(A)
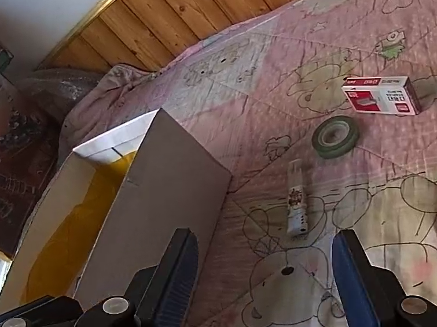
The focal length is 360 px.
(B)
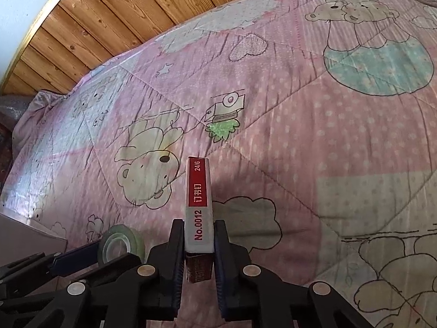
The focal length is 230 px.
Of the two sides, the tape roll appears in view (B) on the left.
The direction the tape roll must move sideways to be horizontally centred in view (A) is left.
